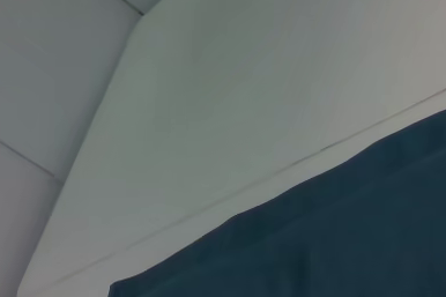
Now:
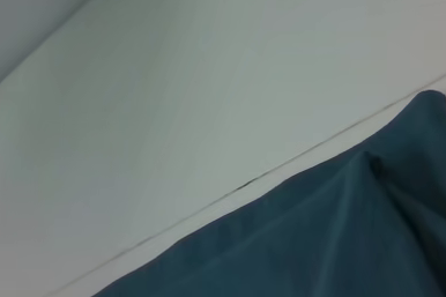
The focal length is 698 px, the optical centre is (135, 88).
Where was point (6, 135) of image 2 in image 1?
[163, 53]
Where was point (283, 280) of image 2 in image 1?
out of view
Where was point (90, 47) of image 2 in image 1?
out of view
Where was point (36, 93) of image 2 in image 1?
[194, 10]
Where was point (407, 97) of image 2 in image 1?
out of view
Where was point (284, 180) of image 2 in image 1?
out of view
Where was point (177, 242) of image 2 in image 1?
[374, 143]
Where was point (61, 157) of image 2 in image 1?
[227, 69]
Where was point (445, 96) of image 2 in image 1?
out of view
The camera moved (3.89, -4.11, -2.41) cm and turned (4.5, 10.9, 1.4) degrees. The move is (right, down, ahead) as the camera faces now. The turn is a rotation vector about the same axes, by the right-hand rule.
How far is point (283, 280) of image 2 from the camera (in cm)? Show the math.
Same point in image 1: out of view, so can't triangulate
Estimated depth: about 40.1 cm
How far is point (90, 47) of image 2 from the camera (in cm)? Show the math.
Same point in image 1: out of view, so can't triangulate
Estimated depth: about 97.5 cm
